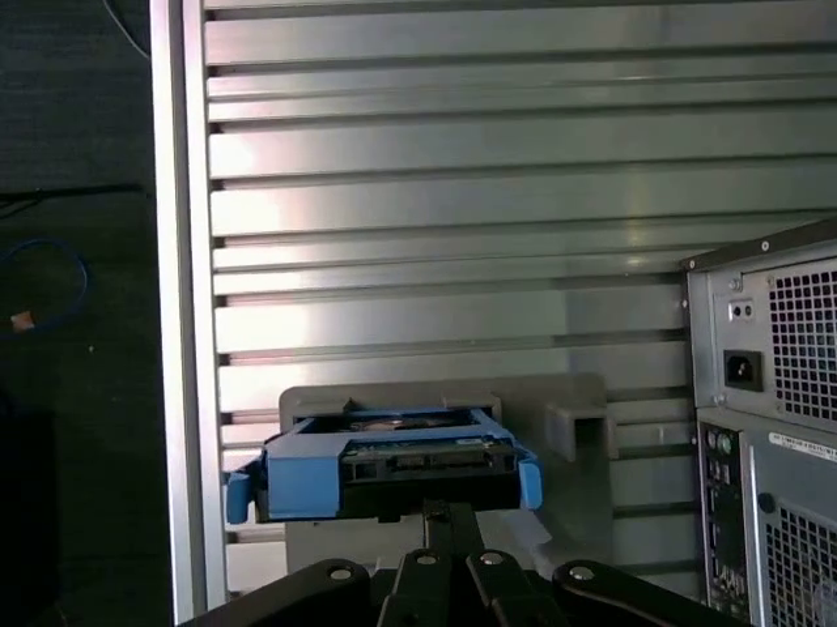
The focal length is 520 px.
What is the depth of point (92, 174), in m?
1.182
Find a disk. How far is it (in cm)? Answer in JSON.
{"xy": [385, 464], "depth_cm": 19.5}
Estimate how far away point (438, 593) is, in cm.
9.2
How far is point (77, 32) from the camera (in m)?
1.198
